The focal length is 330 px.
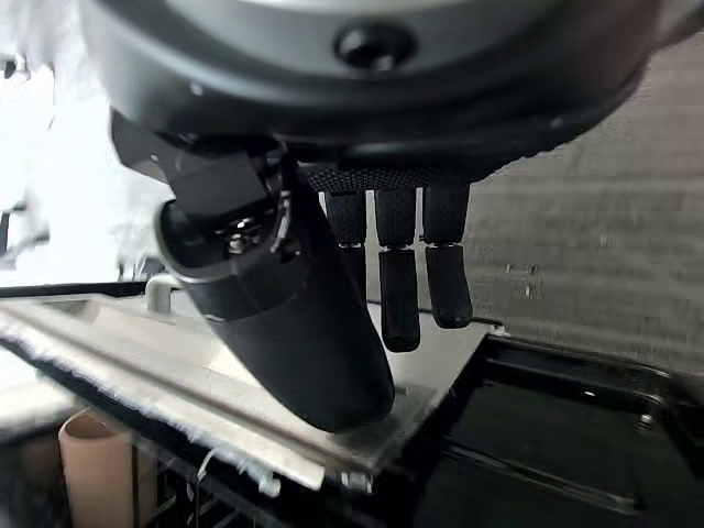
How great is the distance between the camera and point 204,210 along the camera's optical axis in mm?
63

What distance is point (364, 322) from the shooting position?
0.312 ft

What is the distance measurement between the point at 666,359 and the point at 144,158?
2.355 ft

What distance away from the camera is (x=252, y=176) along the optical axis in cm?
6.3

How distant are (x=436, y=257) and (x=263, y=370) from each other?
8.8 centimetres

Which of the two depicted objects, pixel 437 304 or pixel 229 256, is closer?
pixel 229 256

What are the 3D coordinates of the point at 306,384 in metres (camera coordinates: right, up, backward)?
(-0.011, -0.028, -0.085)

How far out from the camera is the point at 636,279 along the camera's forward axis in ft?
1.73

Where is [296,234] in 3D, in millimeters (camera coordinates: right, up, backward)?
(-11, 9, -70)

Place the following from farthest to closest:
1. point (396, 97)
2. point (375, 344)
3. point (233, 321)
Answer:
point (375, 344) → point (233, 321) → point (396, 97)

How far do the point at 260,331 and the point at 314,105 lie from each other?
4.7 centimetres

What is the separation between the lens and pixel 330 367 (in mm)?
85

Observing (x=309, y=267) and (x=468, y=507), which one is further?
(x=468, y=507)

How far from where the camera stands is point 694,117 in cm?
47.1

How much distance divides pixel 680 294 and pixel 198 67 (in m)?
0.69

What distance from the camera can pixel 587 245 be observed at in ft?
1.82

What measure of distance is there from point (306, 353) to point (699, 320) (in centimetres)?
67.7

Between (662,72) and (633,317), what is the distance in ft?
1.23

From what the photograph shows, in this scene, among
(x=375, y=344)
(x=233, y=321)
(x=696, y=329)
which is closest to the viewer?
(x=233, y=321)

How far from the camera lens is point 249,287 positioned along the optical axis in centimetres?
6.5

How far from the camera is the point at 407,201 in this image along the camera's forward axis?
5.07 inches

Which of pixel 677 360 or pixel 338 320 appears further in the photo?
pixel 677 360

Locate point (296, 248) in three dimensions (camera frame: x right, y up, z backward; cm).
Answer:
(-1.1, 0.6, -7.0)
